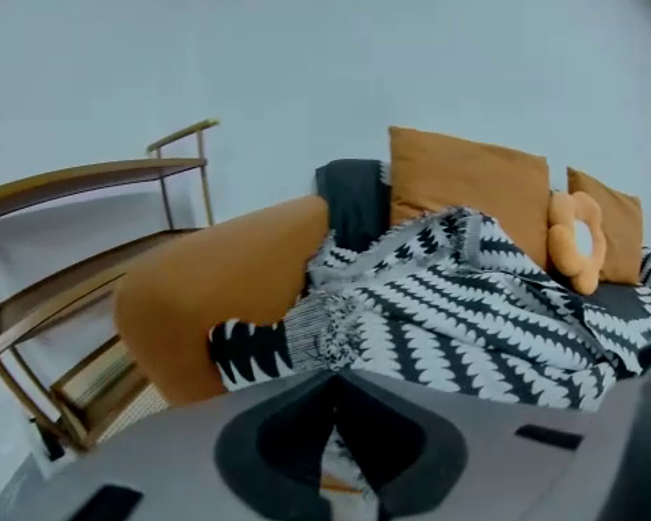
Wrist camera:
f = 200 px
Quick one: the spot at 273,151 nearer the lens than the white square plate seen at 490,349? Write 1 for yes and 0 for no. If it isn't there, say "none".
none
